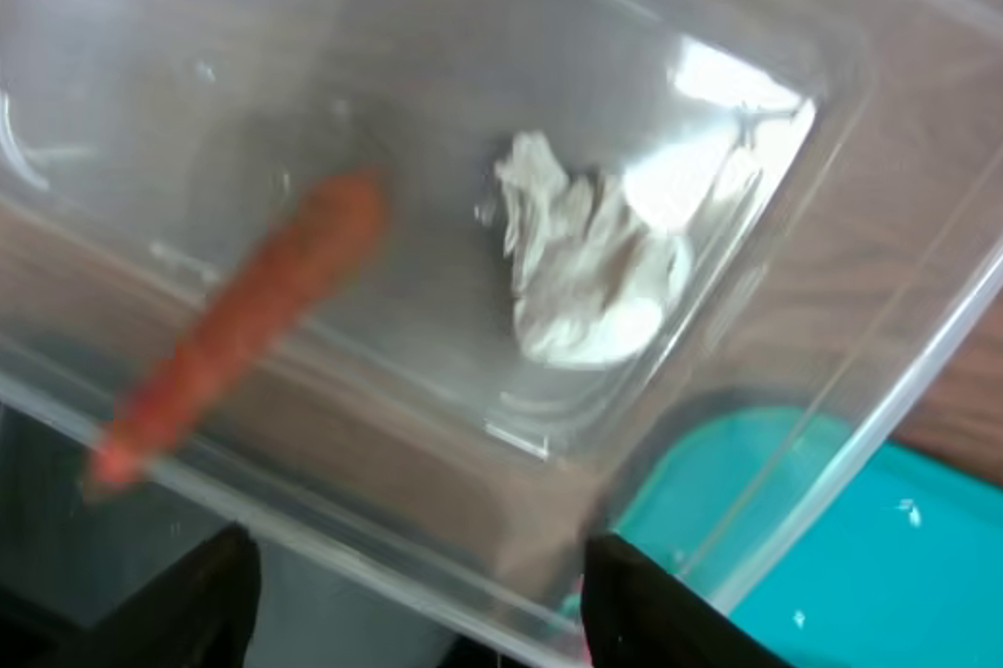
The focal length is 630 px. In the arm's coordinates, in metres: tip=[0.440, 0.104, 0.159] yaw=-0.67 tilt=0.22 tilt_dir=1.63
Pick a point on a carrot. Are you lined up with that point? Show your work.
Carrot: at (316, 250)
Spot straight below the gripper: (480, 304)
Offset right in the image: about -0.067 m
Offset up in the image: about 0.020 m
Image right, in the arm's axes = (cos(yaw), sin(yaw)) = (cos(-0.67), sin(-0.67)) = (0.784, -0.621)
Image up, in the arm's axes = (-sin(yaw), cos(yaw)) = (0.621, 0.784)
Move = offset right * image right + offset up * image up = -0.067 * (0.784, -0.621) + 0.020 * (0.621, 0.784) = (-0.040, 0.057) m
New position = tip + move = (0.440, 0.104) + (-0.040, 0.057) = (0.400, 0.161) m
Distance to move = sqrt((-0.040)^2 + 0.057^2) = 0.070 m
Lined up (within 0.02 m)? 0.070 >= 0.02, so no
